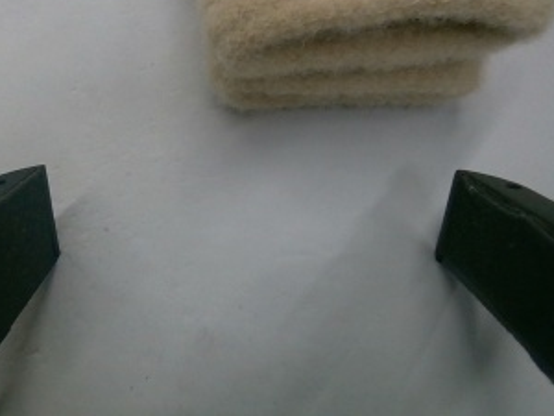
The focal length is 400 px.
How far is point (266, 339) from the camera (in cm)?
8.9
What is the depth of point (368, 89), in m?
0.104
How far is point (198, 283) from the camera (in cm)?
9.4
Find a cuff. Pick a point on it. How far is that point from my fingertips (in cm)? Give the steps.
Where the fingertips would meet: at (257, 201), depth ≈ 11.2 cm
Cuff: at (357, 36), depth ≈ 8.8 cm
Forward = object depth − fingertip depth = 8.8 − 11.2 = -2.4 cm
Right of the fingertips ≈ 2.0 cm
Down from the fingertips ≈ -3.7 cm
Total distance = √(forward² + right² + down²) = √((-2.4)² + 2.0² + (-3.7)²) = 4.8 cm
